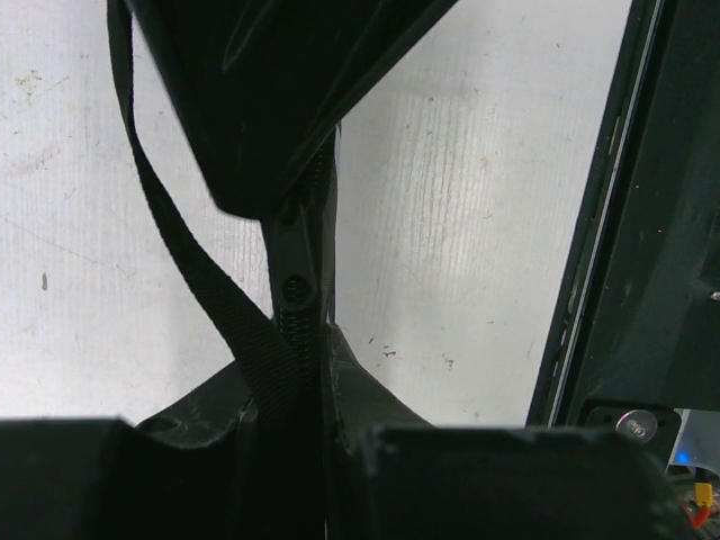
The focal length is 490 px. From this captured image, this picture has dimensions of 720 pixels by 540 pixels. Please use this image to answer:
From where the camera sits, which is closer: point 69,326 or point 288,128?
point 288,128

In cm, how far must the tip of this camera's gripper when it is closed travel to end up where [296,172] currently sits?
6.3

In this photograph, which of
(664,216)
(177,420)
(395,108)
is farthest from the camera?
(664,216)

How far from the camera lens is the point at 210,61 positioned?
3.03 inches

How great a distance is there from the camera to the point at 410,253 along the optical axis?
32.4 centimetres

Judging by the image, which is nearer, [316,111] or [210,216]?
[316,111]

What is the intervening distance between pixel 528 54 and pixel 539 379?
0.715ft

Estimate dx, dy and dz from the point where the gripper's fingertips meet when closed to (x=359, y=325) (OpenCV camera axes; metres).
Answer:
(0.016, 0.019, 0.187)

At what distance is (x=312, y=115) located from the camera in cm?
9.0

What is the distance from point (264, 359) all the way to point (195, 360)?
0.25 m

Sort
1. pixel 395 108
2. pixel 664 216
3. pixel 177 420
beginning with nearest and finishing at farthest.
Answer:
pixel 177 420 < pixel 395 108 < pixel 664 216

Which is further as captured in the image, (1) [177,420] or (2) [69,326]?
(2) [69,326]

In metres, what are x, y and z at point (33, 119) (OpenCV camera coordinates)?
(-0.200, -0.092, 0.282)

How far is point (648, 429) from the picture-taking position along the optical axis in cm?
36.6

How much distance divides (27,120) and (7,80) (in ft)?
0.08

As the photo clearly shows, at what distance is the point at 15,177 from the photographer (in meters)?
0.29

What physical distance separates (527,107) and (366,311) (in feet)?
0.53

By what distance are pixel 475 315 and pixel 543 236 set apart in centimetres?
6.8

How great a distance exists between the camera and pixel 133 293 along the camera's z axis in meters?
0.32

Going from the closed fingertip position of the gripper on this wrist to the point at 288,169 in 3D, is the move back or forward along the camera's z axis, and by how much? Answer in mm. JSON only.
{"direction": "back", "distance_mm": 52}

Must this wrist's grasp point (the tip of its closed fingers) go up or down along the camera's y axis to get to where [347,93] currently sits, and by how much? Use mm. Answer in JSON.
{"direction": "up", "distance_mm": 51}

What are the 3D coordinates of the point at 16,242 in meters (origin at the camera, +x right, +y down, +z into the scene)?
(-0.225, -0.018, 0.300)

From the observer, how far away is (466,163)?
312mm

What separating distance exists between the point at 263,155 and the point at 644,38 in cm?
30.5

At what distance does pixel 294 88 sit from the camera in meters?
0.09

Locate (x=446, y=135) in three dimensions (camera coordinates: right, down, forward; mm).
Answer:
(52, -83, 306)

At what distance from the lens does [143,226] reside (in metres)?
0.30
